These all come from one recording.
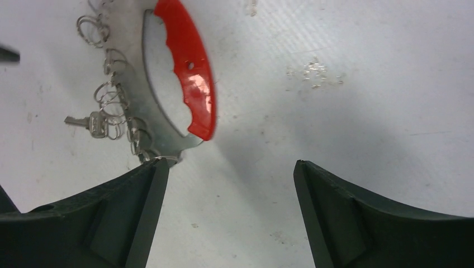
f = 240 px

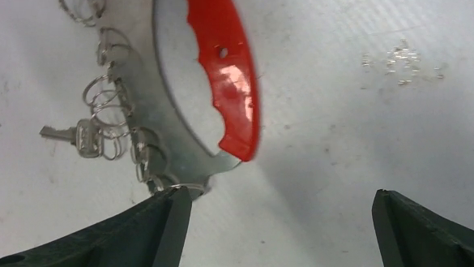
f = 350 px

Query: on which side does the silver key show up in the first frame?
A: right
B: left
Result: B: left
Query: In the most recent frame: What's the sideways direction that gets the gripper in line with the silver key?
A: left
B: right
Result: A: left
